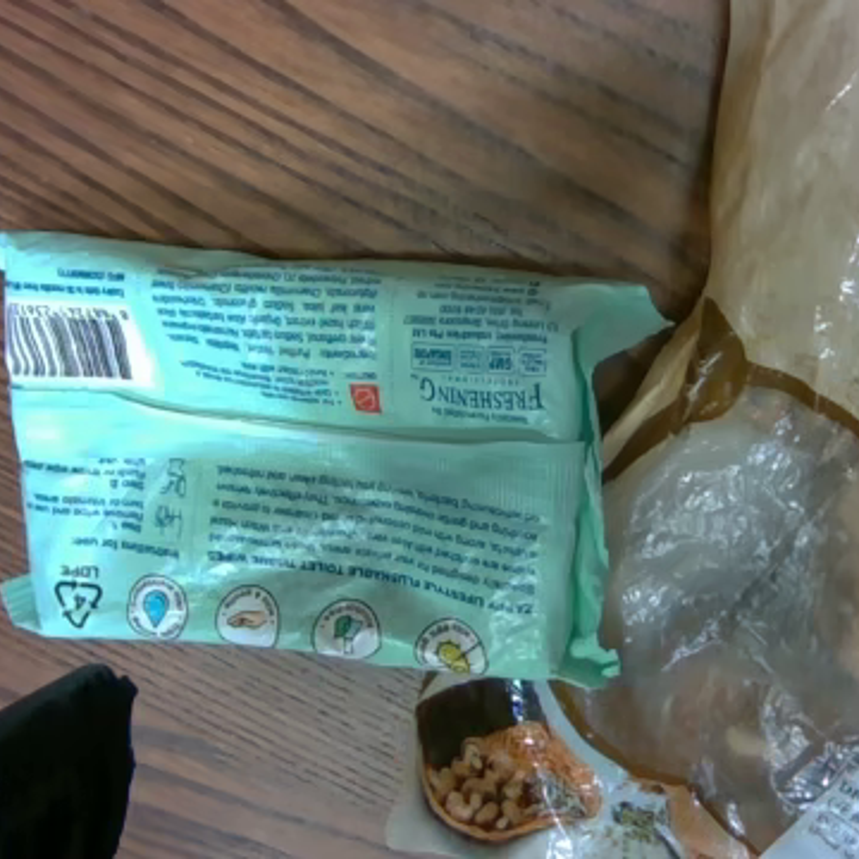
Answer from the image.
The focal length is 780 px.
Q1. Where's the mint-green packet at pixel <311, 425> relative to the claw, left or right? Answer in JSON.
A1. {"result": "left"}

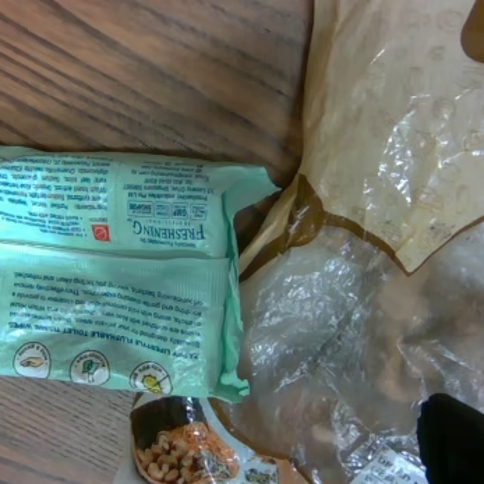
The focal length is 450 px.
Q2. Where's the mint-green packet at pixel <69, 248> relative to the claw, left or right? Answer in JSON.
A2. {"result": "left"}

